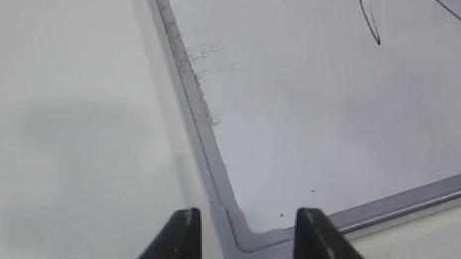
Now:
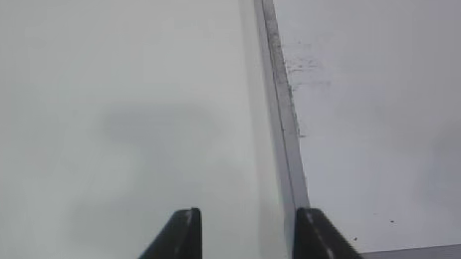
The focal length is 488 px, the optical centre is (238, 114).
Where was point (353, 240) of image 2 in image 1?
[280, 217]
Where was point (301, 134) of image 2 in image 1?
[214, 122]
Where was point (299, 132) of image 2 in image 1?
[211, 120]
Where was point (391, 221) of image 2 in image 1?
[313, 191]
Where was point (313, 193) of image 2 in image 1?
[234, 180]
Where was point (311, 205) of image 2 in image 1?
[234, 191]
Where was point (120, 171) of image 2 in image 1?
[29, 195]
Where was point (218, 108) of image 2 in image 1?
[125, 109]
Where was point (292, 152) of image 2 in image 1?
[207, 141]
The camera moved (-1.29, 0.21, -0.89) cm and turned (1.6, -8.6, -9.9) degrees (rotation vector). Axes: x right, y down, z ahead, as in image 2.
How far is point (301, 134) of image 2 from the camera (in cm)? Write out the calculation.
In image 1: (214, 122)
Lens distortion: small
With the camera's turn undone = (214, 122) rotated by (-1.6, 8.6, 9.9) degrees = (285, 138)
Parallax in x = 285 - 301 = -16 px
Pixels from centre = 285 - 238 = 47 px
Depth = (focal length · move right - pixels from centre · move ahead) / parallax = (488 · (-1.29) - 47 · (-0.89)) / (-16) = (-629.52 - (-41.83)) / (-16) = -587.69 / (-16) = 36.7 cm
